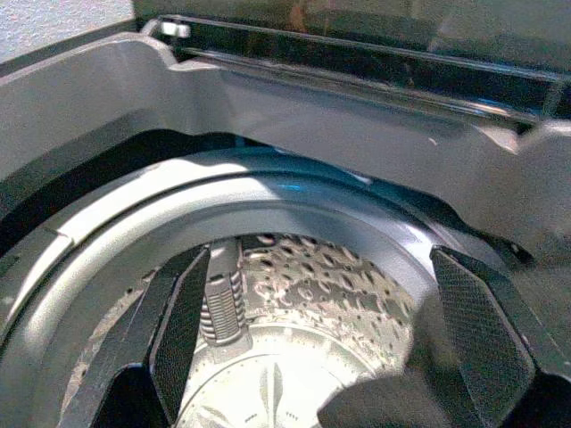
Relative to the camera, the surface at (194, 294) sits at a depth of 93 mm.
The 3D distance between the surface at (508, 141) and the surface at (194, 294) comes to 208 mm.
From the viewpoint of this photo, the surface at (495, 119) is 222 mm away.
Comparing how far the surface at (543, 126) and the surface at (333, 55) are from the camera, the farther is the surface at (333, 55).
